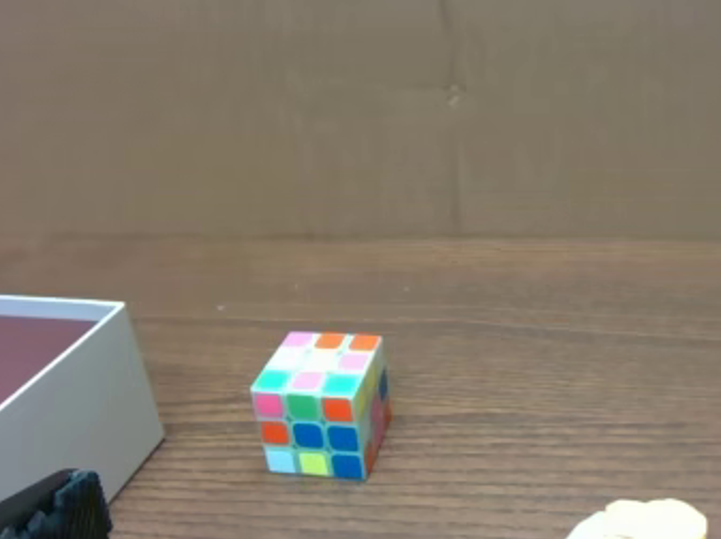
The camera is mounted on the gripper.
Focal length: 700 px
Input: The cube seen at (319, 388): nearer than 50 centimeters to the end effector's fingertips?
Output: Yes.
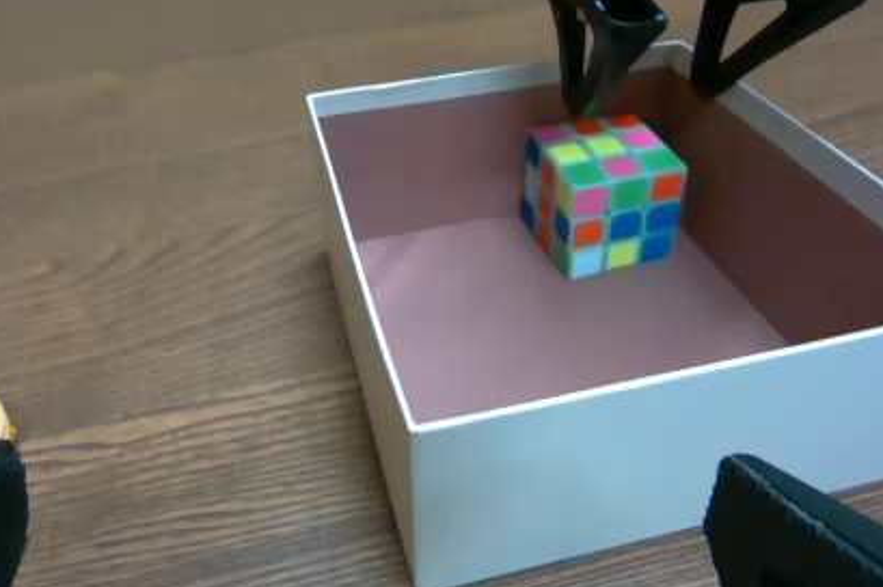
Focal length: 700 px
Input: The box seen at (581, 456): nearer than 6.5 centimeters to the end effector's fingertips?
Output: No.
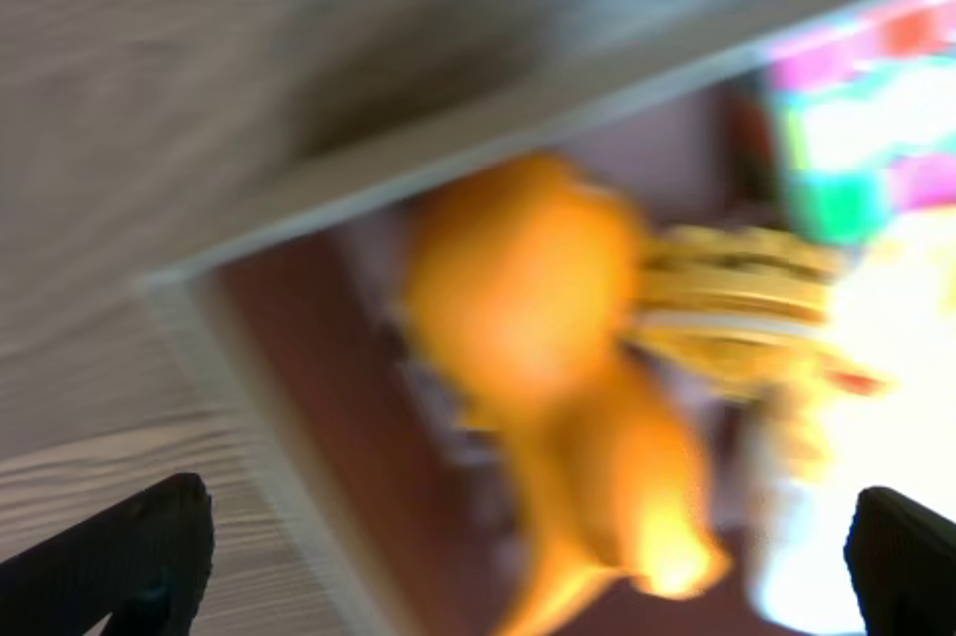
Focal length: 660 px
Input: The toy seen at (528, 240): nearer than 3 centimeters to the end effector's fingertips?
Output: No.
